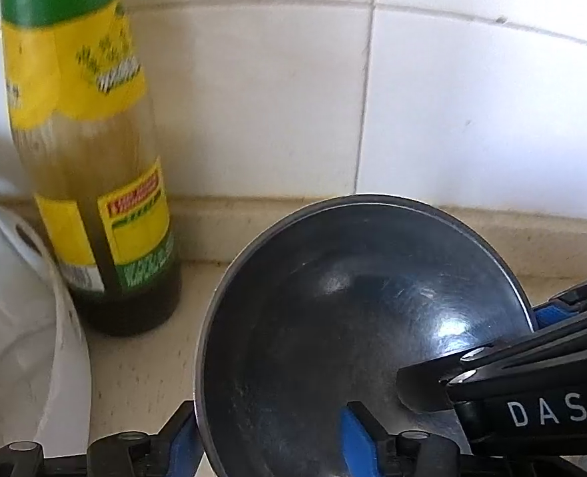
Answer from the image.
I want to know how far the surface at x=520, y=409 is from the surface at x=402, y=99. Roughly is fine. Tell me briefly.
9 in
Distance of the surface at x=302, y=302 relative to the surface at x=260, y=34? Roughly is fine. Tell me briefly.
Roughly 6 in.
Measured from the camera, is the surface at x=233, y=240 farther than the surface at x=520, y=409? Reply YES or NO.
YES.
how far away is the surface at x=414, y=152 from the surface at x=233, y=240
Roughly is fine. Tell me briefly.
Roughly 5 in in a straight line.
